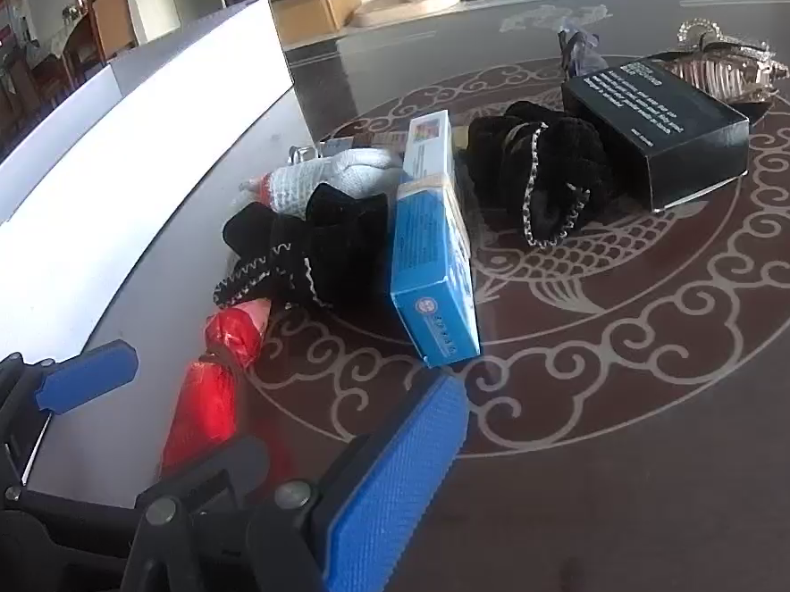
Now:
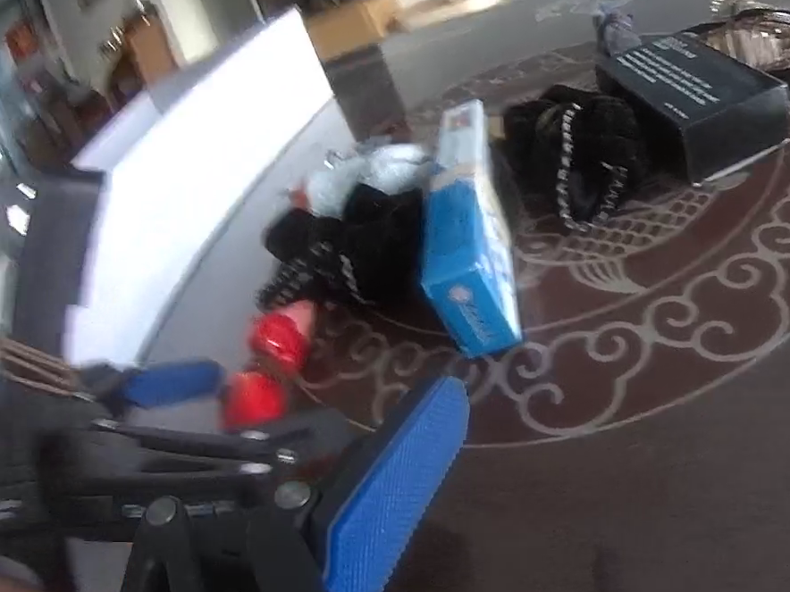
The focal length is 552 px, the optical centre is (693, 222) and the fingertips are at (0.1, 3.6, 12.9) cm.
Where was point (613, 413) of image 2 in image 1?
[570, 430]
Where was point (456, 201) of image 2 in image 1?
[424, 212]
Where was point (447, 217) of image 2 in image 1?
[415, 227]
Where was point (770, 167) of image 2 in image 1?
[728, 198]
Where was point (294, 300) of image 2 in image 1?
[251, 297]
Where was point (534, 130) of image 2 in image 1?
[501, 146]
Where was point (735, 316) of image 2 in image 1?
[690, 341]
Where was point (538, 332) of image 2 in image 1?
[496, 346]
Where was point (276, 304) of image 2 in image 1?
[234, 300]
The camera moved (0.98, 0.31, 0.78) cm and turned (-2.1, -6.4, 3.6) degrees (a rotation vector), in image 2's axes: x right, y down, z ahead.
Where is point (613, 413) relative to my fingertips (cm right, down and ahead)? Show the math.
Match in image 1: (570, 430)
Lens distortion: too large to triangulate
Estimated depth ~ 18.9 cm
Right of the camera ~ -2.9 cm
Down from the camera ~ 6.9 cm
From the fingertips = (right, down, depth) - fingertips = (-2.9, 6.9, 18.9) - (0.1, 3.6, 12.9) = (-3.0, 3.3, 6.0) cm
Between the fingers? no
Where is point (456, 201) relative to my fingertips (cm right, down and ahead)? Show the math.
Match in image 1: (424, 212)
Lens distortion: too large to triangulate
Estimated depth ~ 21.9 cm
Right of the camera ~ -10.1 cm
Down from the camera ~ -0.9 cm
From the fingertips = (right, down, depth) - fingertips = (-10.1, -0.9, 21.9) - (0.1, 3.6, 12.9) = (-10.2, -4.5, 9.0) cm
Between the fingers? no
